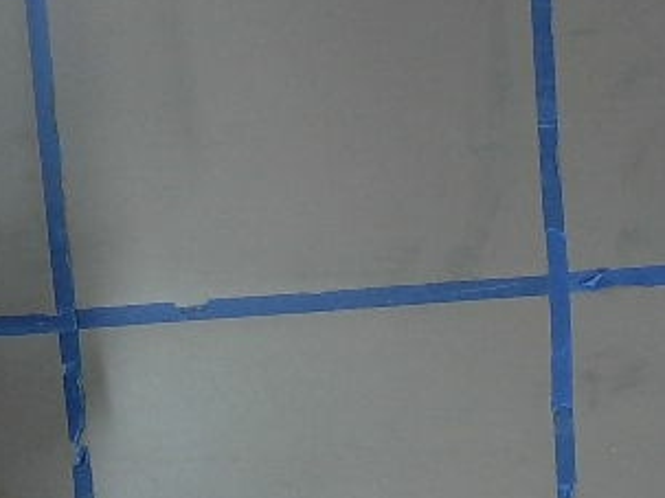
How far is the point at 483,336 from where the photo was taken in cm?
50.0

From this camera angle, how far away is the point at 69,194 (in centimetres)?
50.9

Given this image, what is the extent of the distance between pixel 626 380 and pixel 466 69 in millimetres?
172

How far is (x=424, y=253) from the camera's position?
1.645 feet

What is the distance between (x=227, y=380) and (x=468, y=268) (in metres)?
0.132

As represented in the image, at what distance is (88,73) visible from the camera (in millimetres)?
508

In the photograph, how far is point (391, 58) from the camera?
0.501 m

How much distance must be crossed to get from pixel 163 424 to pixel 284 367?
0.220ft

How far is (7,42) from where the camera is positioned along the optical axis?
509 millimetres

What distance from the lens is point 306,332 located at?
0.504 meters

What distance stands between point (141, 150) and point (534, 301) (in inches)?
8.09

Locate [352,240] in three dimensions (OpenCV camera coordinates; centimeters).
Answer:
(1.0, -0.4, 50.3)

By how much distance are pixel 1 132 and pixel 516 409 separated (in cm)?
28.6

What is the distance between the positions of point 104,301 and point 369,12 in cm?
19.1

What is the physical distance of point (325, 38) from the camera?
0.502 meters

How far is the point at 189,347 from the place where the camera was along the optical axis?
50.7 centimetres

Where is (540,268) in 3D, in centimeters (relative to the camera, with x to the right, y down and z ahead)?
(10.2, 1.0, 49.9)

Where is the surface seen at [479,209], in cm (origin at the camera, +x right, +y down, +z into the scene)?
(7.2, -1.9, 50.0)
